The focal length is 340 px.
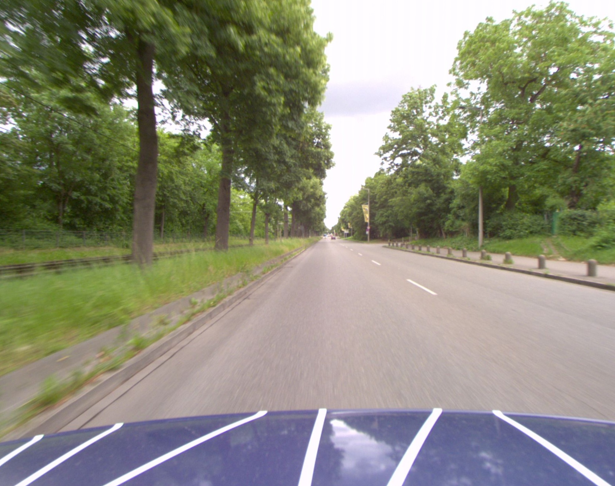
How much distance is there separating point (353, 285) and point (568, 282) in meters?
6.85

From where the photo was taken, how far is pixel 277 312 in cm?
774

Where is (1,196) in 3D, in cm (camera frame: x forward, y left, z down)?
(2010, 1722, -264)

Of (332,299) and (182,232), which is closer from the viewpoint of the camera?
(332,299)

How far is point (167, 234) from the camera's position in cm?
4179

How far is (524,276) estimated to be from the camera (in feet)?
42.5

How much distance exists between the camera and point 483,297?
8.75 m

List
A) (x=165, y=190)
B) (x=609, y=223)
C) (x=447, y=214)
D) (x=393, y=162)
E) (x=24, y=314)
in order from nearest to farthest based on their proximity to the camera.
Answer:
(x=24, y=314) < (x=609, y=223) < (x=447, y=214) < (x=165, y=190) < (x=393, y=162)

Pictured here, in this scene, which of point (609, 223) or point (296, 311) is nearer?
point (296, 311)

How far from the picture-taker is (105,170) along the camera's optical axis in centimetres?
2752

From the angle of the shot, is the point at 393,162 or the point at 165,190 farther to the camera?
the point at 393,162

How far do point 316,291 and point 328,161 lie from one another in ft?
22.0

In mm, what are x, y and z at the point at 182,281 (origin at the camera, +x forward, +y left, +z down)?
(7680, 2742, 856)

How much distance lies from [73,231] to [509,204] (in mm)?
34330

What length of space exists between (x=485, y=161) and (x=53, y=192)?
32611 millimetres

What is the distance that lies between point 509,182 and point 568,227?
6193mm

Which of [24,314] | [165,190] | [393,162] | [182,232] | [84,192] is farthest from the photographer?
[182,232]

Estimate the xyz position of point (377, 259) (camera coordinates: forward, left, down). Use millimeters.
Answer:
(21954, -4627, 1094)

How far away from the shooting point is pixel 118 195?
1102 inches

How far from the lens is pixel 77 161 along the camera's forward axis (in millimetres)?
26337

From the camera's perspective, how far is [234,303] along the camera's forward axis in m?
8.46

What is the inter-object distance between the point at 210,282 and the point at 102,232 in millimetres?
26152

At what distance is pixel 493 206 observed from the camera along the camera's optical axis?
90.1 ft
